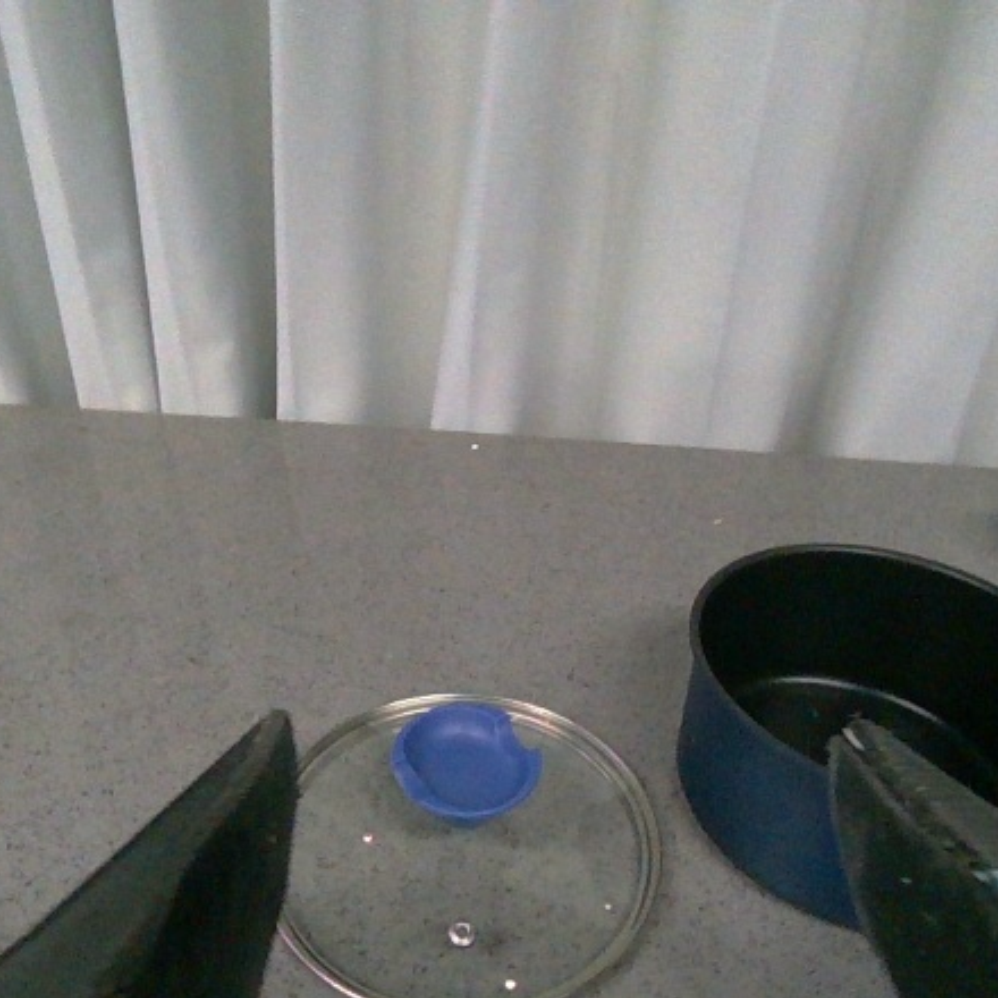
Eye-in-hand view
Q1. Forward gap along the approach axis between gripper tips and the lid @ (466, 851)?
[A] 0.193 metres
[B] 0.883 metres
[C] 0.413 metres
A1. [A]

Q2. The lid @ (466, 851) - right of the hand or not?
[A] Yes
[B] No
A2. [B]

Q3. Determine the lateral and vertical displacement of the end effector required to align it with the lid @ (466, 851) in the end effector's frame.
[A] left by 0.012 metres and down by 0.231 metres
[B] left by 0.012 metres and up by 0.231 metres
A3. [A]

